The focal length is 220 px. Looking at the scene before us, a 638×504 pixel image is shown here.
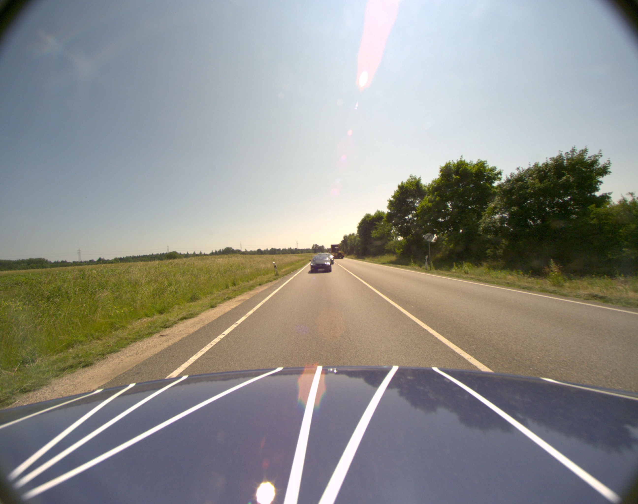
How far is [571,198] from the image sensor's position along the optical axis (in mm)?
12012

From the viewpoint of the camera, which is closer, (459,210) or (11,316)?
(11,316)

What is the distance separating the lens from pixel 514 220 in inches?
534

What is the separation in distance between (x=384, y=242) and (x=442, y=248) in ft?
60.6

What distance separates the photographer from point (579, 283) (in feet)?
28.1

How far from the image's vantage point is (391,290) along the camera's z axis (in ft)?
30.5

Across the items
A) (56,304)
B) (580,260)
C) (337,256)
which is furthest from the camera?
(337,256)

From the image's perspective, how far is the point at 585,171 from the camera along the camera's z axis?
11.6m

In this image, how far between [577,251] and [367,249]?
44352mm

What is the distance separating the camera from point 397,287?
32.0ft

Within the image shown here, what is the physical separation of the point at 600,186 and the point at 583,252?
5.02 m

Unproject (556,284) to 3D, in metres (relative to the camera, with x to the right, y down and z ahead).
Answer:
(8.91, 1.12, 8.47)

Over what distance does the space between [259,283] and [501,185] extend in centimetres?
1649

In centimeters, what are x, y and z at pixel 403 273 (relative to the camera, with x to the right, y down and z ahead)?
(567, 132, 1531)

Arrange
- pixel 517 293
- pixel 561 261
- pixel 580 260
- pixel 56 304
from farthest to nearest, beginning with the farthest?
1. pixel 561 261
2. pixel 580 260
3. pixel 517 293
4. pixel 56 304

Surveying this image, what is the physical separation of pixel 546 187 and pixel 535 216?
1574 mm

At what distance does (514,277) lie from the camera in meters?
10.1

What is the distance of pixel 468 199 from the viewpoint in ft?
65.2

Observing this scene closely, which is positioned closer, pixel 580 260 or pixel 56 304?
pixel 56 304

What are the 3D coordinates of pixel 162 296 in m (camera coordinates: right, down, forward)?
(-6.26, 1.66, 8.91)

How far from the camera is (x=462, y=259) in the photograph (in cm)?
1893

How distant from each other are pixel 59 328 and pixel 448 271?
19.5 m

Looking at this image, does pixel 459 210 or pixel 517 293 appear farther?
pixel 459 210
